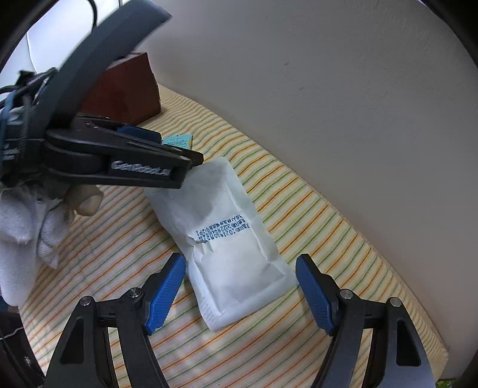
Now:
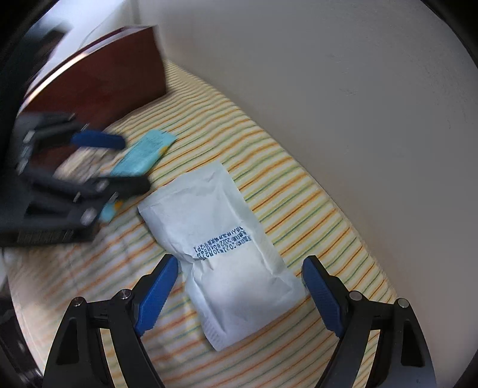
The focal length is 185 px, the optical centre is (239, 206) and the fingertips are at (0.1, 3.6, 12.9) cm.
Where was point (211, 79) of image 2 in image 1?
[195, 97]
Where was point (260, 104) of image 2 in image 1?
[238, 113]
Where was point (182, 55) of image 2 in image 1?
[170, 80]
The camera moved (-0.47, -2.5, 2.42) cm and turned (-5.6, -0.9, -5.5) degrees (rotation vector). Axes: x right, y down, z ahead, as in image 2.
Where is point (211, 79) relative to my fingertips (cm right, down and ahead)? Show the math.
In image 1: (195, 97)
Lens distortion: too large to triangulate
Depth by eye ≈ 16.4 cm
Right of the camera ≈ -3.0 cm
Down from the camera ≈ -13.8 cm
Offset = (right, down, depth) - fingertips = (-3.0, -13.8, 16.4) - (0.1, 3.6, 12.9) = (-3.1, -17.4, 3.5) cm
Between the fingers? no
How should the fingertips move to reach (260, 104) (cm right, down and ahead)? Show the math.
In image 1: (238, 113)
Lens distortion: noticeable, but triangulation still works here
With the camera's turn undone = (238, 113) rotated by (5.6, 0.9, 5.5) degrees = (251, 90)
Parallax in y = 90 - 104 = -14 px
Pixels from centre = 90 - 206 = -116 px
Depth = (focal length × move down - pixels from centre × move ahead) / parallax = (185 × (-2.5) - (-116) × 2.42) / (-14) = (-462.5 - (-280.72)) / (-14) = -181.78 / (-14) = 13.0 cm
Right of the camera ≈ 1.6 cm
Down from the camera ≈ -8.1 cm
Offset = (right, down, depth) - fingertips = (1.6, -8.1, 13.0) - (0.1, 3.6, 12.9) = (1.5, -11.7, 0.1) cm
Between the fingers? no
